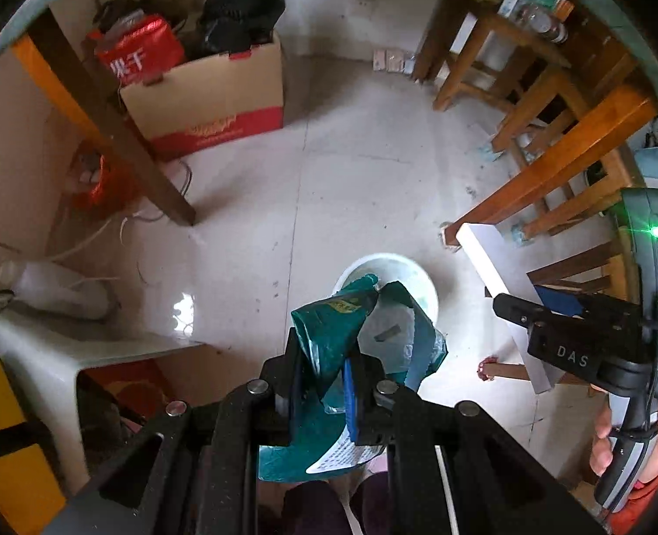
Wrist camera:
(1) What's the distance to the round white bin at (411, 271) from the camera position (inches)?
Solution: 17.9 inches
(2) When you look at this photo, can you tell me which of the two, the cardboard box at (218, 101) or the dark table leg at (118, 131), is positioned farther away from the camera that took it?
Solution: The cardboard box
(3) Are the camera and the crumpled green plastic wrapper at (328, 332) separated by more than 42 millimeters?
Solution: Yes
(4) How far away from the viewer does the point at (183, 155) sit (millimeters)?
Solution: 636 millimeters
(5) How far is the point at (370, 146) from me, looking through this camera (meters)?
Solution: 0.699 meters
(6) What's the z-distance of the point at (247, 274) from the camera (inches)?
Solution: 23.1 inches
